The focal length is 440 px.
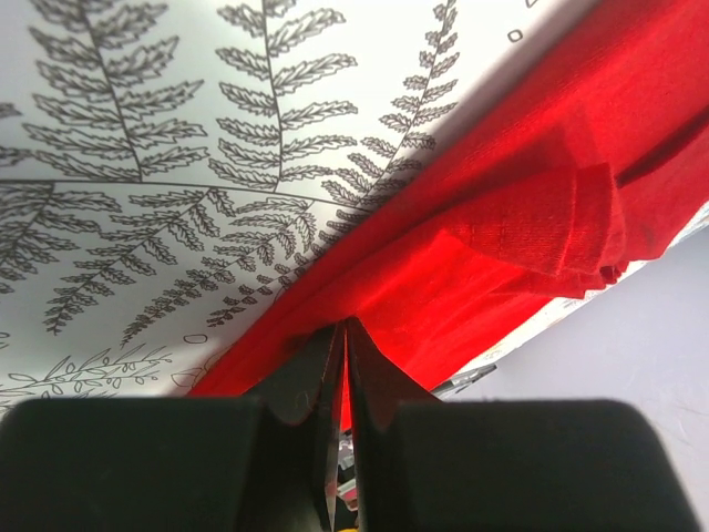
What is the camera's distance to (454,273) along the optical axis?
0.147 meters

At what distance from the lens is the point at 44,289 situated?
75 millimetres

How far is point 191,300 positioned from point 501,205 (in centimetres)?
7.7

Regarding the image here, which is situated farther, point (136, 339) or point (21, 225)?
point (136, 339)

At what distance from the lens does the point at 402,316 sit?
0.157 metres

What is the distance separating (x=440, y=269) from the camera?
14.0 centimetres

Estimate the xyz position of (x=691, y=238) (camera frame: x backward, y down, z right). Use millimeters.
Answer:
(-614, -45, 495)

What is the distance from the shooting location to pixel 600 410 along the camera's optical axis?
0.033m

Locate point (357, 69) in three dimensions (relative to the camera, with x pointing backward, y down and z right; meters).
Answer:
(-0.068, -0.032, 0.002)

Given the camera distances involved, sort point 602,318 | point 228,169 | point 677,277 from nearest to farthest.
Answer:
1. point 228,169
2. point 677,277
3. point 602,318

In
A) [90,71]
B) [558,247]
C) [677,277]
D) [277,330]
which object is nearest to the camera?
[90,71]

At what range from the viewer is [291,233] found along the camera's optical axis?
9.9 cm

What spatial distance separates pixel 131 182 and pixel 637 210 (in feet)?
0.609

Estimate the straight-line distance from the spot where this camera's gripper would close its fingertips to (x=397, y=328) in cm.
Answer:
2.6

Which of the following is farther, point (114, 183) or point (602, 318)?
point (602, 318)

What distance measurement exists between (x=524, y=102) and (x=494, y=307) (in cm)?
15.1

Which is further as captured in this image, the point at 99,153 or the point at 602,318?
the point at 602,318

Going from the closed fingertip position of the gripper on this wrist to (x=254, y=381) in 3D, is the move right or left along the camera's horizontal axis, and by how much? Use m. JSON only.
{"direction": "left", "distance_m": 0.028}

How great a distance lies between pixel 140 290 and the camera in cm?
8.8

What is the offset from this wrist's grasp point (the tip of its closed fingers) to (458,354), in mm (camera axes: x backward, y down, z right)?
(-128, 36, 73)

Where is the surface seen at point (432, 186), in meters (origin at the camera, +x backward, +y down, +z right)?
(-0.100, -0.019, 0.020)

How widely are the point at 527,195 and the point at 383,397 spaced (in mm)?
60

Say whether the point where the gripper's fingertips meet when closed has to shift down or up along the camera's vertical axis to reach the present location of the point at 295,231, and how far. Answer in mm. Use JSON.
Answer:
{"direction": "up", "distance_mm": 27}

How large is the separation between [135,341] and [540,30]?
11.0cm

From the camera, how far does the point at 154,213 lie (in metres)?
0.073

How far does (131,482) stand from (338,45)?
0.196ft

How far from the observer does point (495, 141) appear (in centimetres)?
9.5
